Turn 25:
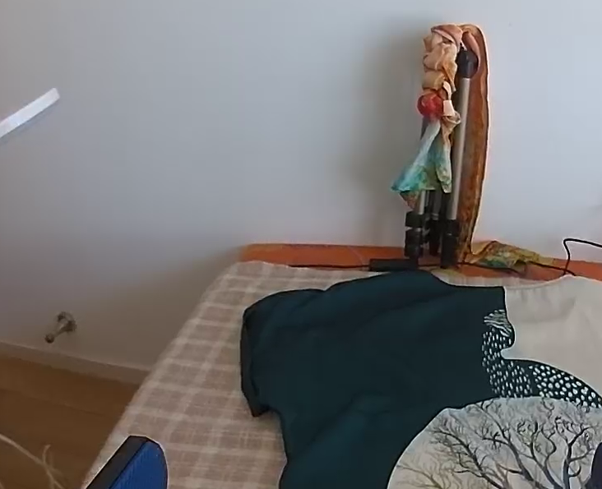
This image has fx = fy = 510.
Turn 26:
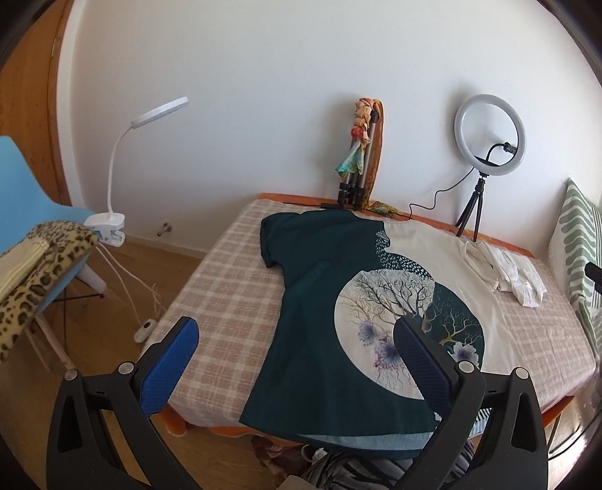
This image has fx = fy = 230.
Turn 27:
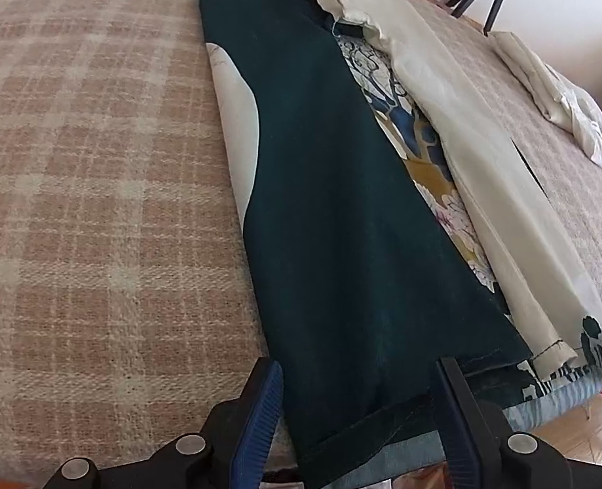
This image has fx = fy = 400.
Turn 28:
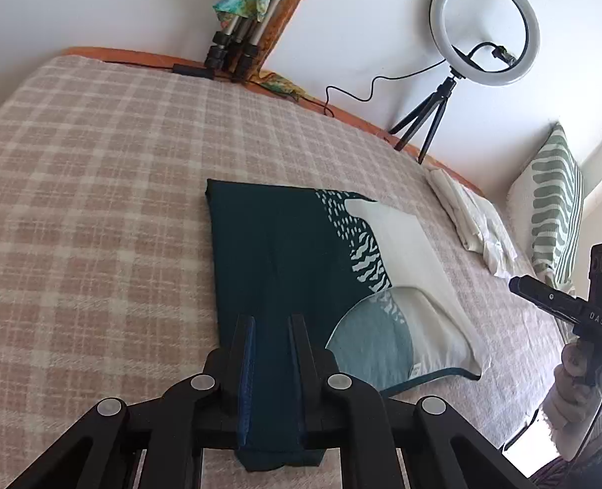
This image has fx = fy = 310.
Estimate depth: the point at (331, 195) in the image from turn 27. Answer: 0.178 metres.
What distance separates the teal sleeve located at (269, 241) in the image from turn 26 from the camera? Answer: 0.472 metres.
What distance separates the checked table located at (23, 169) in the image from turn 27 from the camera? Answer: 0.143 metres.
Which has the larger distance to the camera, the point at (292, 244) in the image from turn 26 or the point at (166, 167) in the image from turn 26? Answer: The point at (166, 167) in the image from turn 26.
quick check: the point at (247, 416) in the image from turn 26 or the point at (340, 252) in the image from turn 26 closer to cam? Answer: The point at (247, 416) in the image from turn 26.
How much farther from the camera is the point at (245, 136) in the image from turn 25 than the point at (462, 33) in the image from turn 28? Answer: 0.273 metres.
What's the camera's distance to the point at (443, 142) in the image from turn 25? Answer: 0.609 metres.
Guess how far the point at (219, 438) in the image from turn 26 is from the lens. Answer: 0.418 metres.
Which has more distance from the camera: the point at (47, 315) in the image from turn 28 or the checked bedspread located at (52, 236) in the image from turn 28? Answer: The checked bedspread located at (52, 236) in the image from turn 28.
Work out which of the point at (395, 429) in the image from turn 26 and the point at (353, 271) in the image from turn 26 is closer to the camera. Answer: The point at (395, 429) in the image from turn 26.
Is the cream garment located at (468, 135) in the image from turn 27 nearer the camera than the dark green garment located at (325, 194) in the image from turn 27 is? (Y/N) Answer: N.
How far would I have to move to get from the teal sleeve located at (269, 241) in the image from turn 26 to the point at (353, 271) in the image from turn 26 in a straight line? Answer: 0.178 metres.
